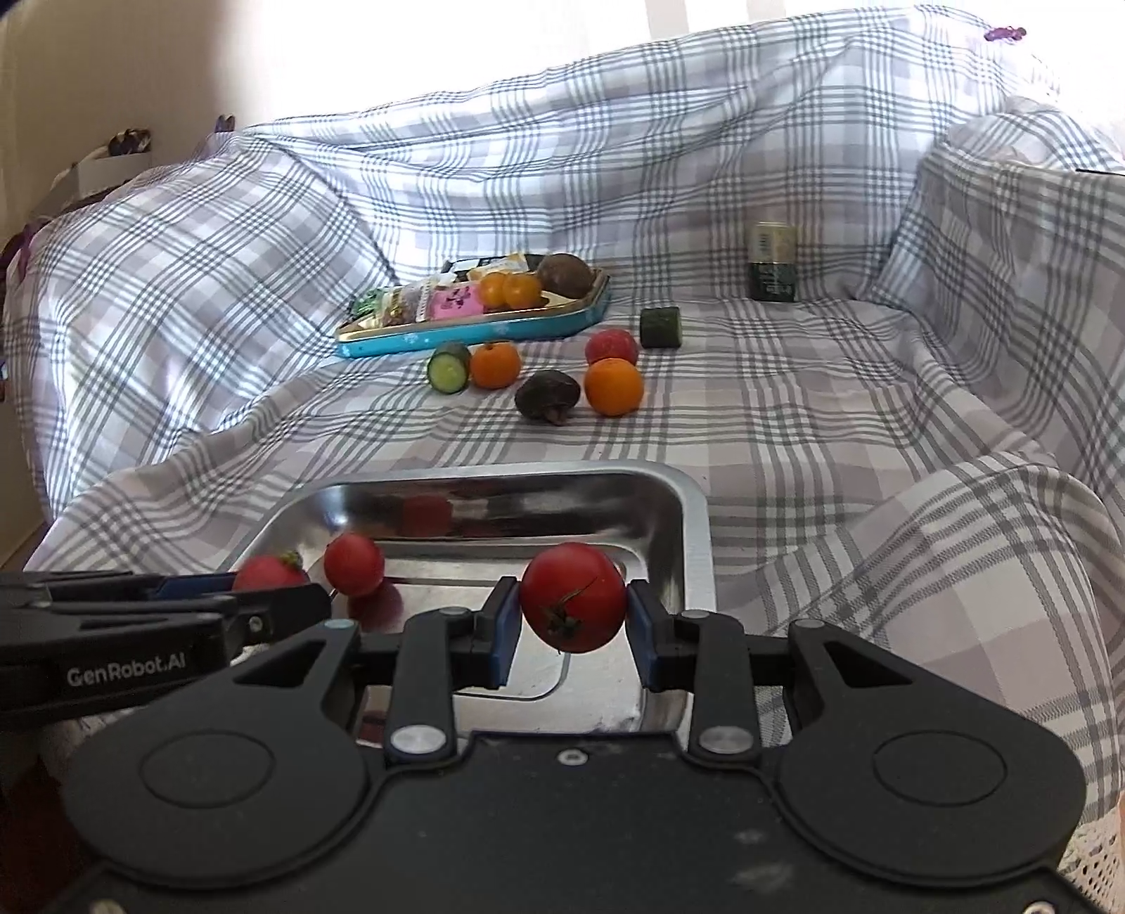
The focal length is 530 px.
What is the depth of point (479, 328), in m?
0.51
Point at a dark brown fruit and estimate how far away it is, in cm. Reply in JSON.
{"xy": [564, 274], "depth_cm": 52.6}
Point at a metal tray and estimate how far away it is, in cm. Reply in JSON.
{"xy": [646, 512], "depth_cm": 26.4}
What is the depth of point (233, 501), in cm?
31.6
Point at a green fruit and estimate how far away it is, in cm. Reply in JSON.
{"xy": [447, 369], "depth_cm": 41.8}
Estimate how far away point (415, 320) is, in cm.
53.2
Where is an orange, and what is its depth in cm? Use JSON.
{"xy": [615, 385], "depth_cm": 34.9}
